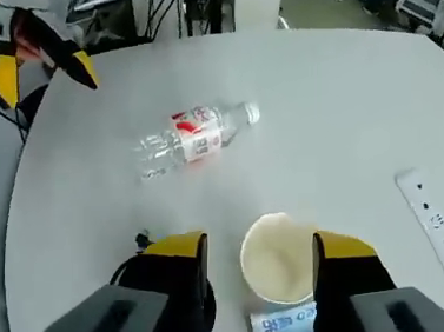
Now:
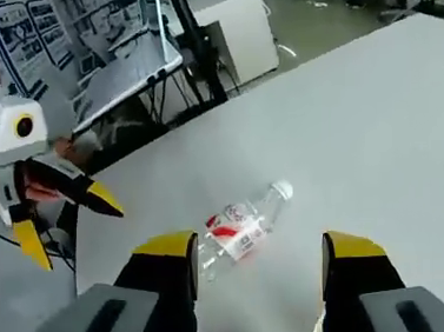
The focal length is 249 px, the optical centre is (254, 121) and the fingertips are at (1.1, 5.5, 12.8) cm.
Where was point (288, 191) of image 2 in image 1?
[254, 116]
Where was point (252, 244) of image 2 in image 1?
[207, 150]
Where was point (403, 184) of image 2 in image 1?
[357, 152]
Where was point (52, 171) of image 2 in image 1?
[46, 28]
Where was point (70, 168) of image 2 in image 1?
[63, 32]
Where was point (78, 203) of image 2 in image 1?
[57, 65]
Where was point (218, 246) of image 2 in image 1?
[177, 139]
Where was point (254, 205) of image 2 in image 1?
[221, 114]
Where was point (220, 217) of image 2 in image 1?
[188, 114]
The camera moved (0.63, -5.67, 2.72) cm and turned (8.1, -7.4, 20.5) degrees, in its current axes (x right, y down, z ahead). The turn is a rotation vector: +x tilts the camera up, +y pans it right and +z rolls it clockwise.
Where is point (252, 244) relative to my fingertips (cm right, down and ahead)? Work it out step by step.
Match in image 1: (207, 150)
Lens distortion: too large to triangulate
Depth by eye ≈ 26.4 cm
Right of the camera ≈ -0.2 cm
Down from the camera ≈ 14.3 cm
From the fingertips = (right, down, depth) - fingertips = (-0.2, 14.3, 26.4) - (1.1, 5.5, 12.8) = (-1.3, 8.8, 13.6) cm
If I closed now, would that point be between the fingertips? no
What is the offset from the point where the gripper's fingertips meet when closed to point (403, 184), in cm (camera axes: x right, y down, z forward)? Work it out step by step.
Match in image 1: (357, 152)
Lens distortion: too large to triangulate
Depth by eye ≈ 28.6 cm
Right of the camera ≈ 20.1 cm
Down from the camera ≈ 8.5 cm
From the fingertips = (right, down, depth) - fingertips = (20.1, 8.5, 28.6) - (1.1, 5.5, 12.8) = (19.0, 3.0, 15.8) cm
If I closed now, would that point be between the fingertips? no
